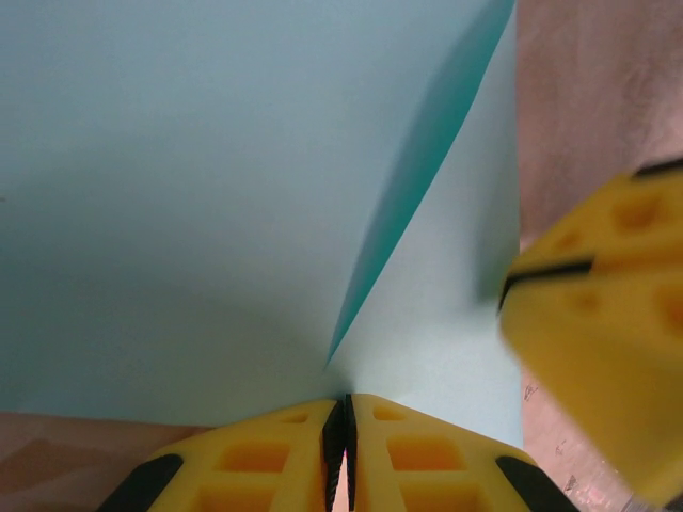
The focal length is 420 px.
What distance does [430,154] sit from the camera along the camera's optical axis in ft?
0.28

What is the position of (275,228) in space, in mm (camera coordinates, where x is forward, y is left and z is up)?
(71, 10, 5)

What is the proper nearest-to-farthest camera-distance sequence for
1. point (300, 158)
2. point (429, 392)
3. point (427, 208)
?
point (300, 158), point (427, 208), point (429, 392)

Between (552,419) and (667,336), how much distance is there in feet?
0.40

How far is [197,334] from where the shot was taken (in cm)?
6.9

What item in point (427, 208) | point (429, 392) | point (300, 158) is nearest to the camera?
point (300, 158)

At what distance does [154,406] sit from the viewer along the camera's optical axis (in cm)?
6.8

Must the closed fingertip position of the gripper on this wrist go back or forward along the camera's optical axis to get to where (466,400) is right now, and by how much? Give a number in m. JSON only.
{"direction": "forward", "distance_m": 0.029}

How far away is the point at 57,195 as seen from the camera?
52mm

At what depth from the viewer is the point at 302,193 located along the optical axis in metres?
0.07

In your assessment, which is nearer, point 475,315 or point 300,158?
point 300,158

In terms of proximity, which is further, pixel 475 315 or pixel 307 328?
pixel 475 315

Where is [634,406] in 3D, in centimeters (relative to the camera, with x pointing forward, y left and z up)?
(6.4, -4.6, -2.3)

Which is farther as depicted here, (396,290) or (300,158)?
(396,290)

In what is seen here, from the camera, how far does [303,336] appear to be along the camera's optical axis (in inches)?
3.20

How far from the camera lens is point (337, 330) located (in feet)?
0.28

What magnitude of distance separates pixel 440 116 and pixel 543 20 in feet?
0.12

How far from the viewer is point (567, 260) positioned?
8.0 cm

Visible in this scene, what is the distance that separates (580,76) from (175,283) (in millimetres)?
113

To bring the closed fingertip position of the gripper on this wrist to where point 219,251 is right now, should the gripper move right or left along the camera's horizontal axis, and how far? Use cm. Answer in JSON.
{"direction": "left", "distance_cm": 1.9}

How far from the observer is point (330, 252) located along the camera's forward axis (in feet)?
0.26

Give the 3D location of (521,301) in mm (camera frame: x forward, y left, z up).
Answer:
(79, -35, -8)

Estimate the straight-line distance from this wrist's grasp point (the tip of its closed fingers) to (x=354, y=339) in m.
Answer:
0.02

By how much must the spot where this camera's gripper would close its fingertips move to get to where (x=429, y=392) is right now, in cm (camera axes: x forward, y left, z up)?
(1.7, -2.4, -0.1)

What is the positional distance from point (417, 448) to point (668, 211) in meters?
0.07

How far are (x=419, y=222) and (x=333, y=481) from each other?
0.06 m

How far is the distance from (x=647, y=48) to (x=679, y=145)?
0.06 meters
